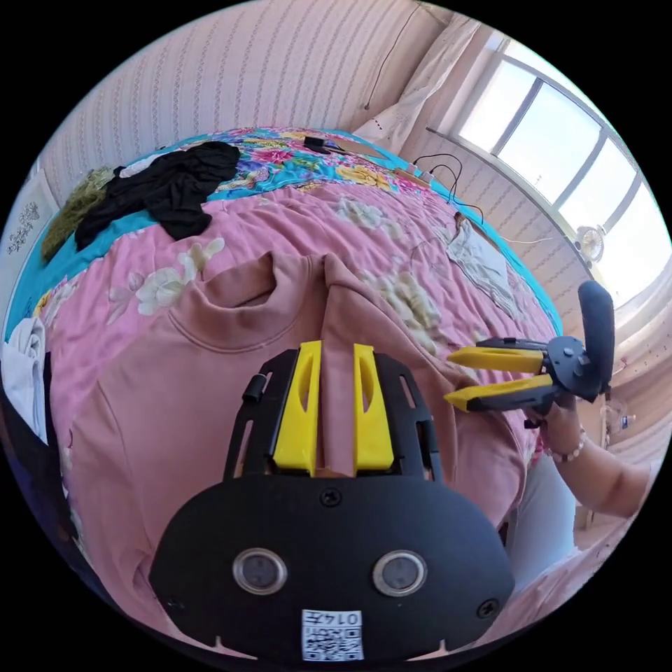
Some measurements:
> Relative to the surface at 312,253, how far back does the surface at 381,195 sit? Give it in centimetres.
18.0 cm
> Say the depth of the surface at 484,424. Give it in centimetres.
22.0 cm
> What's the camera depth reading for the surface at 294,332? Give it in centimetres.
21.4 cm
> What is the true 3D distance from the surface at 484,424 to the surface at 178,263? Give it in centimetres.
48.8 cm
> Please give distance of the surface at 312,253 from the surface at 380,423. Give it in centimetres.
26.3 cm
> which is nearer, the surface at 178,263 or the surface at 297,217
The surface at 178,263
> what depth is the surface at 380,423 at
Give it in centimetres.
7.3 cm
